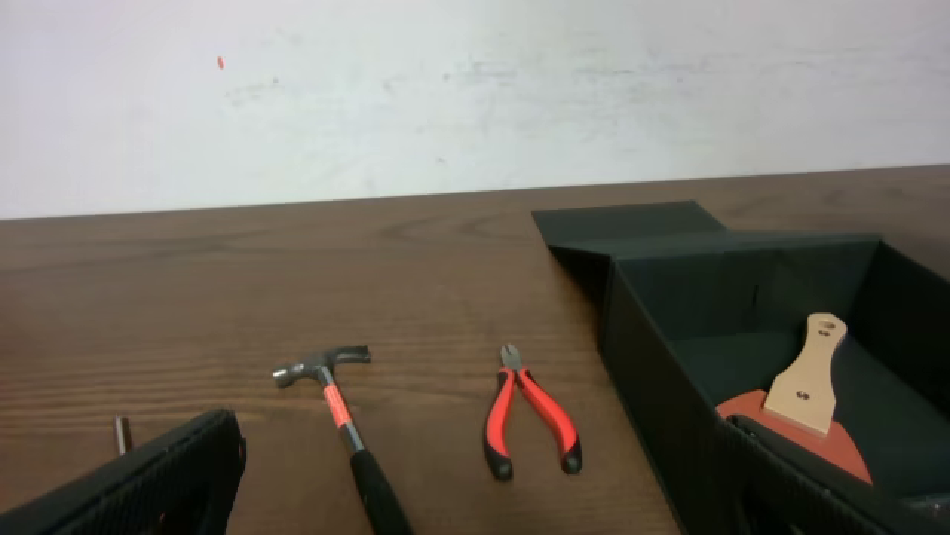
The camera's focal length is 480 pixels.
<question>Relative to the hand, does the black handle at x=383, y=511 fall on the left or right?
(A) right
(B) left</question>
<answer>(B) left</answer>
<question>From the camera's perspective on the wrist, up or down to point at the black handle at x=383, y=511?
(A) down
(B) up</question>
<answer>(A) down</answer>
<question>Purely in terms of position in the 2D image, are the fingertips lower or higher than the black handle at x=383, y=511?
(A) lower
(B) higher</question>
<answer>(B) higher</answer>
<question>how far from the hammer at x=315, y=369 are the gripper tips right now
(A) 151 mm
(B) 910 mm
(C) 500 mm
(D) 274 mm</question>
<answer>(D) 274 mm</answer>
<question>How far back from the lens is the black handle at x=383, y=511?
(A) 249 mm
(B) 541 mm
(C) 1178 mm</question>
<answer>(A) 249 mm</answer>
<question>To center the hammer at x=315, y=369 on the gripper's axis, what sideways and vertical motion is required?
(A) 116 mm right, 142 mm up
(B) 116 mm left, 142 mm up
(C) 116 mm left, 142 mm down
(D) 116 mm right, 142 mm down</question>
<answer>(C) 116 mm left, 142 mm down</answer>
